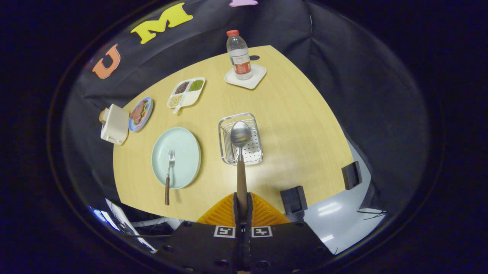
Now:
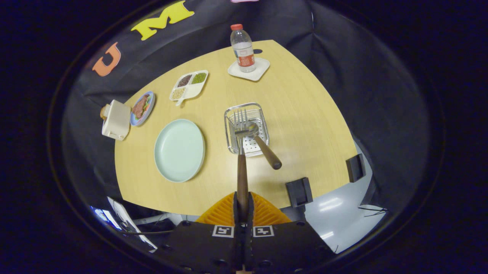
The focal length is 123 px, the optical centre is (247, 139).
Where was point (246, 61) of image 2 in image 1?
[242, 69]
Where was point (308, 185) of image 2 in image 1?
[302, 194]
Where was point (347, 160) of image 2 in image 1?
[342, 168]
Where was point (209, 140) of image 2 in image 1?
[204, 148]
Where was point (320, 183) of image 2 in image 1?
[316, 190]
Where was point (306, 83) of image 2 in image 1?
[302, 90]
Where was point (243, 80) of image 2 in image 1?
[240, 87]
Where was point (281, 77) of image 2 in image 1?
[277, 84]
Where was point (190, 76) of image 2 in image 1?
[188, 83]
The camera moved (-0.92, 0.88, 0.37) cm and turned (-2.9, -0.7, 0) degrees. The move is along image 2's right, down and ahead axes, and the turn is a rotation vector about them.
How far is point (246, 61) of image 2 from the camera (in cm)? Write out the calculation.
In image 1: (242, 69)
Lens distortion: too large to triangulate
Estimated depth ~ 32.0 cm
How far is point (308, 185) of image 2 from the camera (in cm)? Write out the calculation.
In image 1: (302, 194)
Lens distortion: too large to triangulate
Estimated depth ~ 23.2 cm
